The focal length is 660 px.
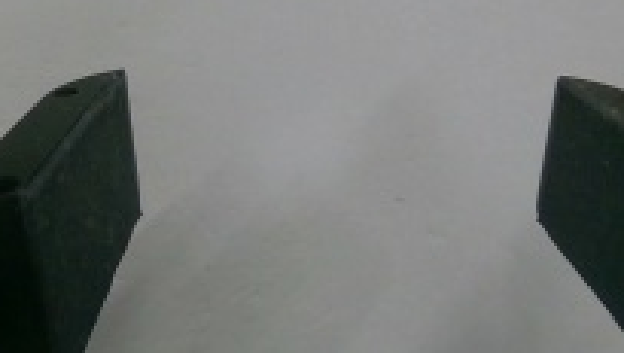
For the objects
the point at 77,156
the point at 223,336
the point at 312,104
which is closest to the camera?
the point at 77,156

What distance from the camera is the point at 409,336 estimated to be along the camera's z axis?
12.3 centimetres

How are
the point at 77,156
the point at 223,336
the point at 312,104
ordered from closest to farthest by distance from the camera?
the point at 77,156 → the point at 223,336 → the point at 312,104

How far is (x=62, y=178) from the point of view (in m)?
0.077

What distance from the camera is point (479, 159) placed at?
0.141 m

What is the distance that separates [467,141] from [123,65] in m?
0.075

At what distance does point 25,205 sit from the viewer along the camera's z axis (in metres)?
0.069

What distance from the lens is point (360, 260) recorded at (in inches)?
5.02

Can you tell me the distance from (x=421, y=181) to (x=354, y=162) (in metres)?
0.014

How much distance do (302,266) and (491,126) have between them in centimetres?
5.3

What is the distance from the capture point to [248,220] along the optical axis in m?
0.127

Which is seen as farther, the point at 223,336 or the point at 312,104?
the point at 312,104

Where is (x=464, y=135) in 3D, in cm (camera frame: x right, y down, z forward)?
(3.3, -0.9, 14.3)

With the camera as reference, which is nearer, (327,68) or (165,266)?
(165,266)

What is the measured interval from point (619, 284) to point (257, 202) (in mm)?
66

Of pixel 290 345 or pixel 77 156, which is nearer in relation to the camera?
pixel 77 156

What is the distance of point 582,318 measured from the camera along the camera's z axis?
12.9cm

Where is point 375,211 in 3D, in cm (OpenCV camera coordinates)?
(1.3, 0.7, 13.2)

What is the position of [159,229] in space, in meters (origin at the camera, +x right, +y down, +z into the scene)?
(-0.029, 0.010, 0.124)

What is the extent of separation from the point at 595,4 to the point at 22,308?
150mm

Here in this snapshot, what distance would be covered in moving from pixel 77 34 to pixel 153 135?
30 millimetres

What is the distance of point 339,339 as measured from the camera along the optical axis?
120 millimetres

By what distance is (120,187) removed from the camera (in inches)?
3.81
